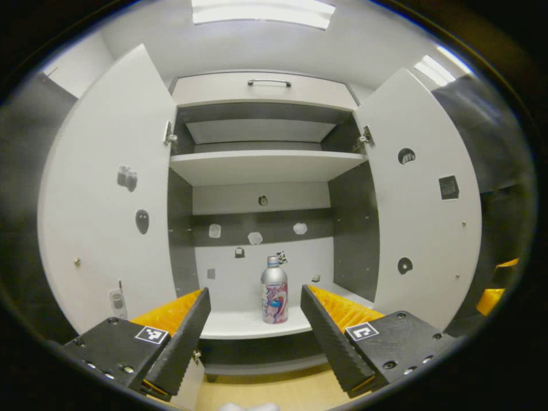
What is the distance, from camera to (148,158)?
8.62 inches

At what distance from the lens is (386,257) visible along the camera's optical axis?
1.113 feet

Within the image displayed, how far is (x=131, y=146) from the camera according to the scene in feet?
0.55

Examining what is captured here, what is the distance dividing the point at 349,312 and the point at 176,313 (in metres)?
0.12

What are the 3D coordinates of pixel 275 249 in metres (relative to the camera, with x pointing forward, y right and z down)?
(0.580, 0.006, 0.164)

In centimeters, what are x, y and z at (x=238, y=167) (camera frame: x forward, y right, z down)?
(42.5, -8.5, -10.4)

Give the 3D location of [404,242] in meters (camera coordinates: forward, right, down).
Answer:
(0.289, 0.262, 0.080)

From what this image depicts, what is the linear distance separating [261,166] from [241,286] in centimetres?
43.3

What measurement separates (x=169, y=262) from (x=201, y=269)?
0.949 feet

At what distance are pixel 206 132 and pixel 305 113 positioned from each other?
29.5 centimetres

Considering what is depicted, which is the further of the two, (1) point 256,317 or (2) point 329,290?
(2) point 329,290

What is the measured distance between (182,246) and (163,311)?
0.37m

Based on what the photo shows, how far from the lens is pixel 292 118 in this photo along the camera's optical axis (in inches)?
17.62

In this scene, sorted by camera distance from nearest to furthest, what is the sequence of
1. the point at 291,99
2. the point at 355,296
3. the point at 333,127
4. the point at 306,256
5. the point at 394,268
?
the point at 394,268 < the point at 291,99 < the point at 355,296 < the point at 333,127 < the point at 306,256

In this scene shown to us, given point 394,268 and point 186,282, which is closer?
point 394,268

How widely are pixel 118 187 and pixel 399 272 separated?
0.49m

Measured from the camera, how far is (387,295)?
30.9 centimetres

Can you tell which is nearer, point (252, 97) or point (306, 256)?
point (252, 97)

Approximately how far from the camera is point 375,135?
0.35 meters

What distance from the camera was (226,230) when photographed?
561mm

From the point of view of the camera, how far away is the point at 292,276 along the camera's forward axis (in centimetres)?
57.7

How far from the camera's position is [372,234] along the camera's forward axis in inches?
16.08

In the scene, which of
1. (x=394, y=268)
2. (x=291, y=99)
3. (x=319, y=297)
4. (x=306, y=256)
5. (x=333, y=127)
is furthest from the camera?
(x=306, y=256)
